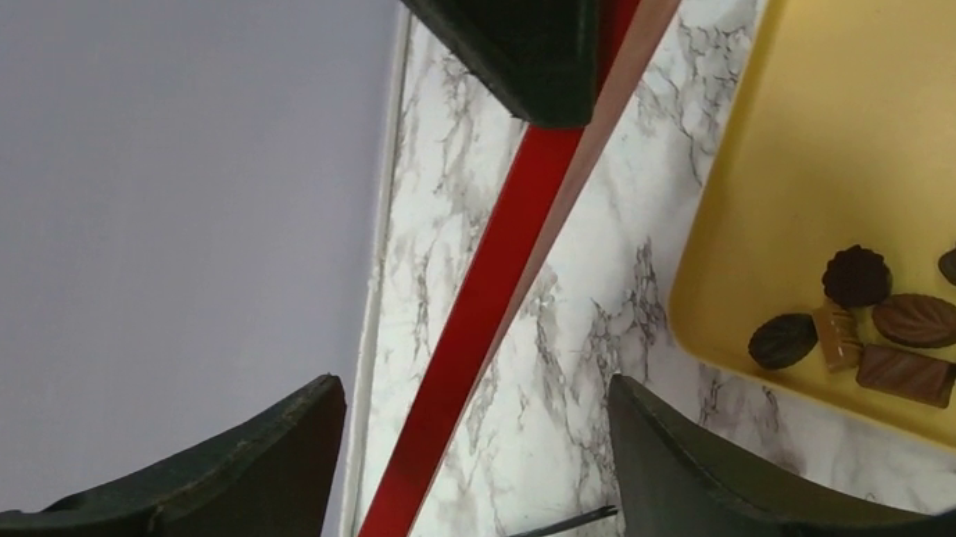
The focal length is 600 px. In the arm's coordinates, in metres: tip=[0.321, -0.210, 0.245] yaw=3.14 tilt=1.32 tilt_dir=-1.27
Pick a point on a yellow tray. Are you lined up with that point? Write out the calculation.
Yellow tray: at (903, 142)
Going straight down, the gripper lands at: (474, 391)
Offset right in the image ≈ 0.057 m
Offset up in the image ≈ 0.140 m
Image right, in the arm's axes = (cos(yaw), sin(yaw)) = (cos(3.14), sin(3.14)) = (-1.000, 0.002)
Image up, in the arm's axes = (-sin(yaw), cos(yaw)) = (-0.002, -1.000)
Move = offset right × image right + offset up × image up = 0.057 × (-1.000, 0.002) + 0.140 × (-0.002, -1.000) = (-0.057, -0.140) m
Goal = tip + move = (0.321, -0.210) + (-0.057, -0.140) = (0.264, -0.350) m
Distance to move = √((-0.057)² + (-0.140)²) = 0.151 m
Lined up (within 0.02 m)? 0.151 ≥ 0.02, so no
